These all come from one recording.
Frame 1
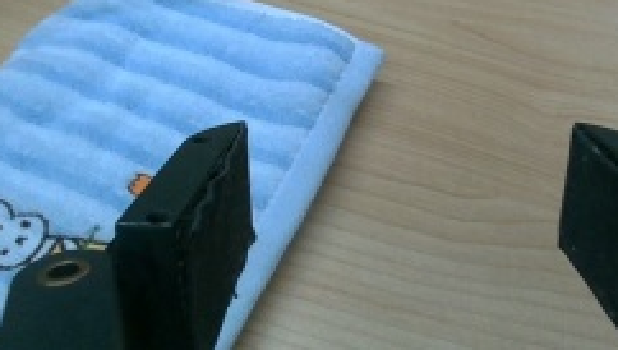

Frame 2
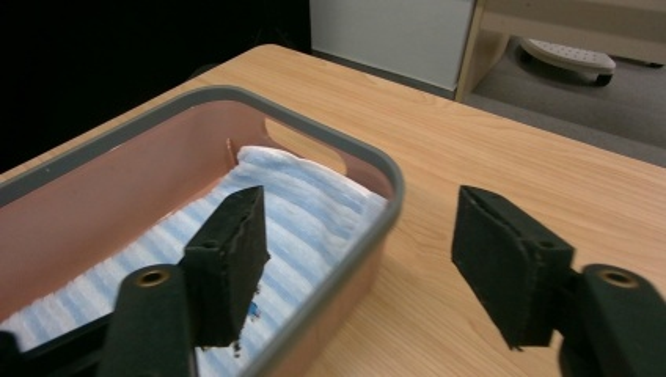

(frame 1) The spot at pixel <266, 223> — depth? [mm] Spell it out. one hundred eighty-five millimetres
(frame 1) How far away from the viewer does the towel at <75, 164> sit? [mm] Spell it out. two hundred four millimetres
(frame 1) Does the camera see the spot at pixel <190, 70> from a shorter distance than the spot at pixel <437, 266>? no
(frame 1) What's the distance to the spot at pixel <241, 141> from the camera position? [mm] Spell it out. ninety-seven millimetres
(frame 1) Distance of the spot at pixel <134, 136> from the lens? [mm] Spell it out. two hundred ten millimetres
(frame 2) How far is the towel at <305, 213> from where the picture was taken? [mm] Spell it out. two hundred forty-one millimetres
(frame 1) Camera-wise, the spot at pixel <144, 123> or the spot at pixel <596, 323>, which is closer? the spot at pixel <596, 323>
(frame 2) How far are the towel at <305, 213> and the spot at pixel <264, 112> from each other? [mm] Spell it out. eighty-two millimetres
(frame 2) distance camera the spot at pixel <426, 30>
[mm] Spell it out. one thousand two hundred seventy-three millimetres
